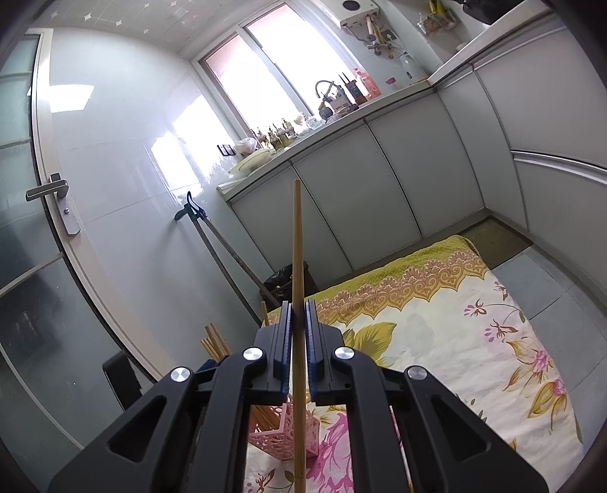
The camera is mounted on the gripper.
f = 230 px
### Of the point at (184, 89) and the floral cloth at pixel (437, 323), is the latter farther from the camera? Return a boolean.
false

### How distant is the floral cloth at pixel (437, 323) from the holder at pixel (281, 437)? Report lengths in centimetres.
30.2 cm

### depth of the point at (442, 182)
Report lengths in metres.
0.917 m

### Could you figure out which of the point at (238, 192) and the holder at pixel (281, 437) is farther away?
the point at (238, 192)

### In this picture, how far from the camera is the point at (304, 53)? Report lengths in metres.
1.312 m

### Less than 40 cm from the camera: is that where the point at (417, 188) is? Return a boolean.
false

